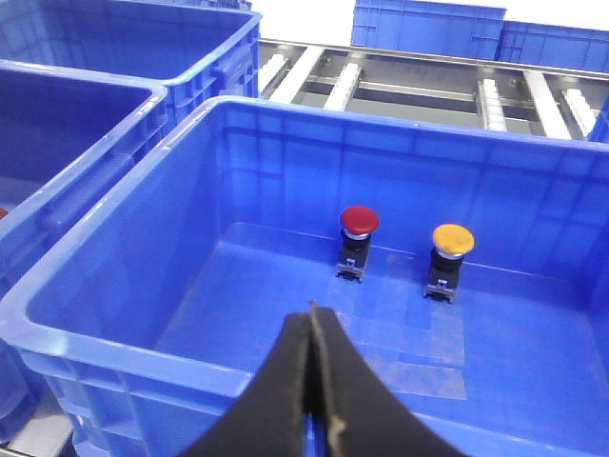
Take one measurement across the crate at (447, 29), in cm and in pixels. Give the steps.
True span ≈ 34.1 cm
Edge pixels: (354, 21), (499, 34)
Span in the image = √((499 - 354)² + (34 - 21)²) = 146 px
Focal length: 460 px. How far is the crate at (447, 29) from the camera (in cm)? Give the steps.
Depth = focal length × true span / span in the image = 460 × 34.1 / 146 = 107.4 cm
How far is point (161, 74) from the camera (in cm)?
78.2
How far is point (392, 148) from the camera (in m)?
0.443
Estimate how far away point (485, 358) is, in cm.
41.1
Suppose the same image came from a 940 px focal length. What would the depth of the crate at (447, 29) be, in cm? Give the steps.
Depth = focal length × true span / span in the image = 940 × 34.1 / 146 = 219.5 cm
